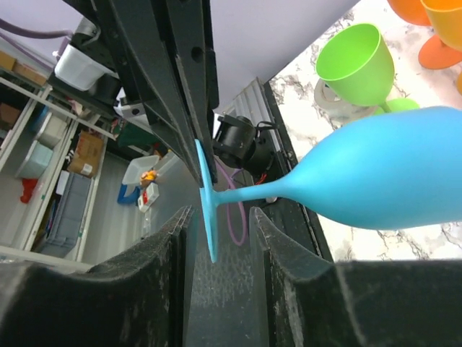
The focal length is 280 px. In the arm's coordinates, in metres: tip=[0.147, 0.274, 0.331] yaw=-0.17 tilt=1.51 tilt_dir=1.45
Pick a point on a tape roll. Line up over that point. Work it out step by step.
Tape roll: pixel (342, 112)
Spot straight below the gripper: (411, 303)
Error right in the image ≈ 0.004 m
Error up in the image ≈ 0.309 m
Image right, in the arm's axes = (cos(yaw), sin(yaw)) = (cos(-0.17), sin(-0.17)) = (0.986, -0.169)
Image up, in the arm's axes = (-sin(yaw), cos(yaw)) = (0.169, 0.986)
Move = error right × image right + error up × image up = 0.004 × (0.986, -0.169) + 0.309 × (0.169, 0.986) = (0.056, 0.304) m
New position = tip + move = (0.147, 0.274) + (0.056, 0.304) = (0.203, 0.578) m
Distance to move = √(0.056² + 0.304²) = 0.309 m
Lined up to begin with (within 0.02 m)? 0.309 ≥ 0.02, so no
